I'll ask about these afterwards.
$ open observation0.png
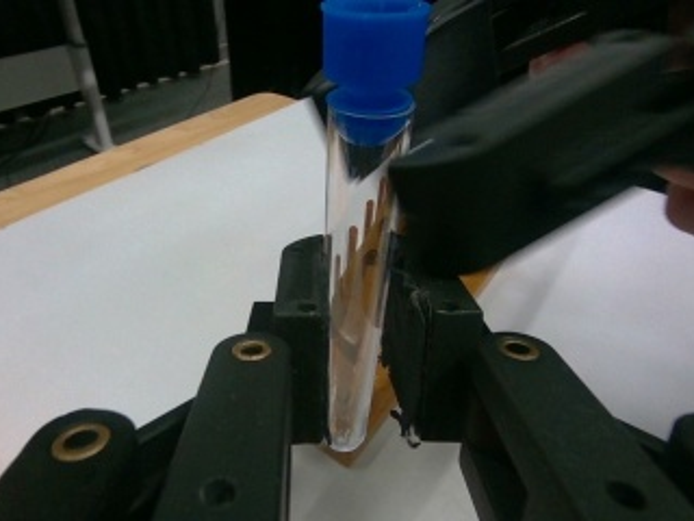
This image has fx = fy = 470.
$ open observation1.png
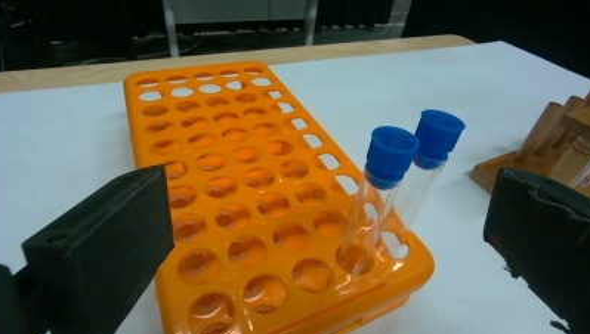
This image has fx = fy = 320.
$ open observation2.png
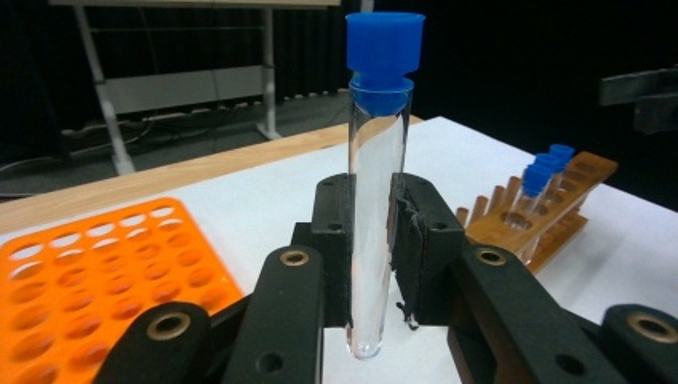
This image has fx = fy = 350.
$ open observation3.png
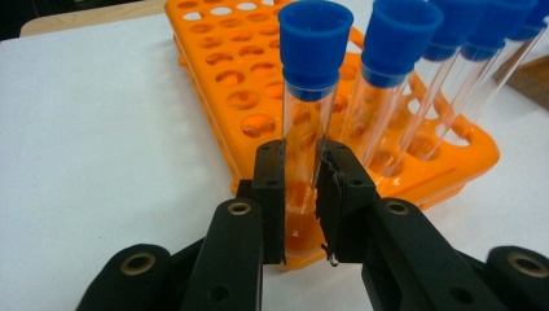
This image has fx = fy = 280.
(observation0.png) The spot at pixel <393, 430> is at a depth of 241mm.
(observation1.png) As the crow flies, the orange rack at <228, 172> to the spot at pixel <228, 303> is 79mm.
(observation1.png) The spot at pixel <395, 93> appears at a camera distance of 393mm.
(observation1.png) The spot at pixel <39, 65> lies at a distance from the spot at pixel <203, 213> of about 1731mm.
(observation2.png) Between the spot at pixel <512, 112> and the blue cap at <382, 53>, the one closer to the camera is the blue cap at <382, 53>.
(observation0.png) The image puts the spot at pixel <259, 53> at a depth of 1333mm.
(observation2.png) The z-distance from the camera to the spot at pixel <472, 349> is 72mm.
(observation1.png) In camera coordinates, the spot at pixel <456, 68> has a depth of 472mm.
